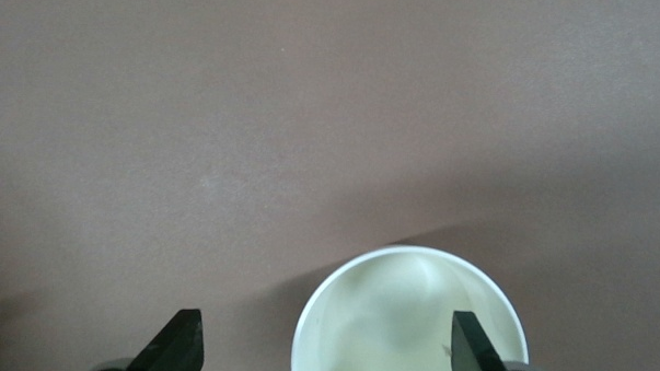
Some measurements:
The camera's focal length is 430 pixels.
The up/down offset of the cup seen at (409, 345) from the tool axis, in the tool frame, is 3cm down.
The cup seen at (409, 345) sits 6cm from the gripper's fingertips.
